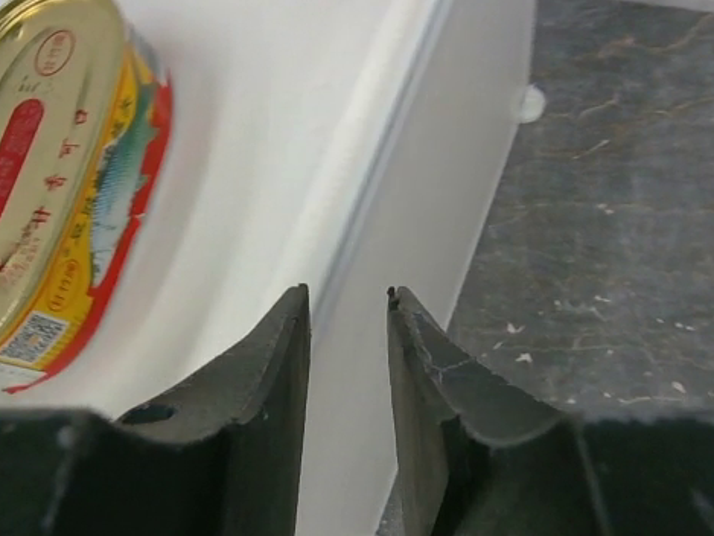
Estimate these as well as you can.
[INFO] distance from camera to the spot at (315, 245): 201mm.
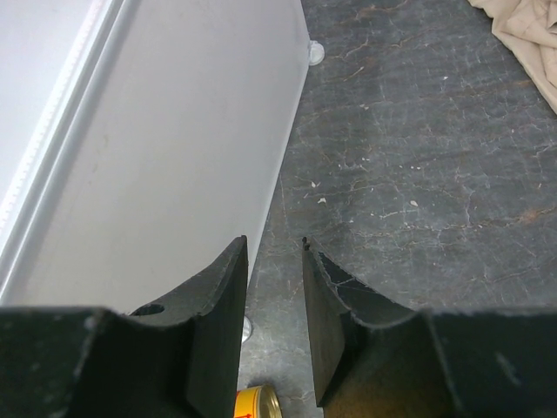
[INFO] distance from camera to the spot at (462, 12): 461mm.
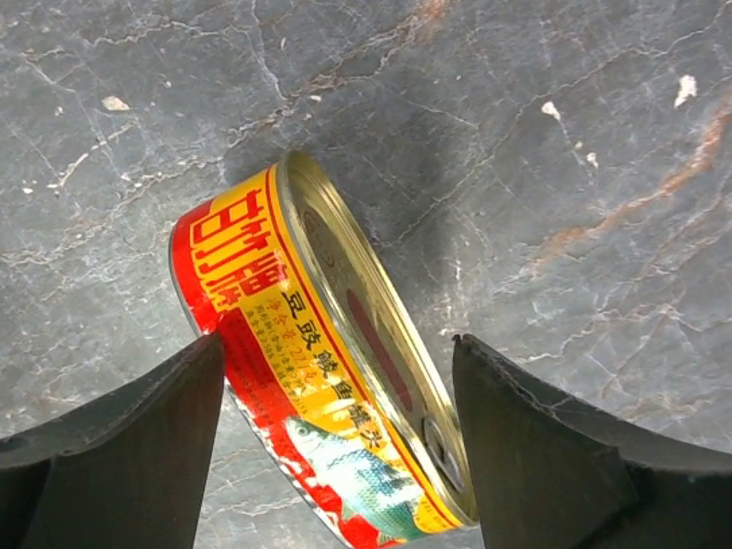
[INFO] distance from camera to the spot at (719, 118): 198mm.
